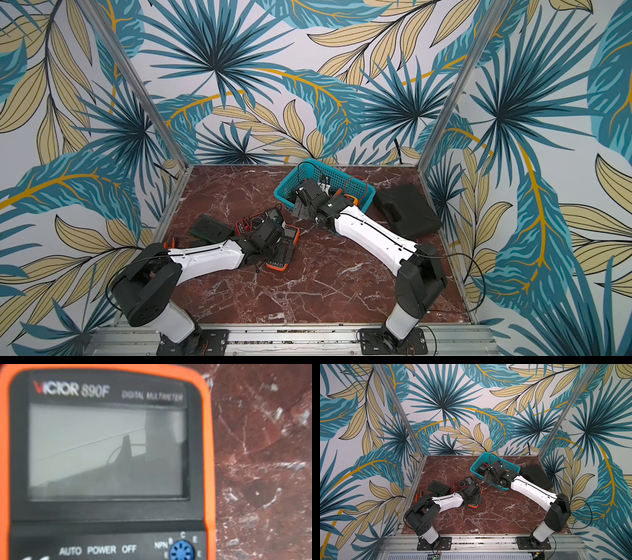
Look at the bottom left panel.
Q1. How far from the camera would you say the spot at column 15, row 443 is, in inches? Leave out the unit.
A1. 2.8

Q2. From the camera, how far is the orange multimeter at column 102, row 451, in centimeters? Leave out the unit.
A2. 8.3

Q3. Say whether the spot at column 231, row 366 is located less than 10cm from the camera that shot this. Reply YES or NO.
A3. NO

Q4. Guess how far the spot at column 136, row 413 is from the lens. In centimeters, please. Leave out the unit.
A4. 8.9

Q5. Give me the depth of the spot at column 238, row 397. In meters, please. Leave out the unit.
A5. 0.163

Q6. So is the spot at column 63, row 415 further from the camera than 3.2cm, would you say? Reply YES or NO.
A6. YES

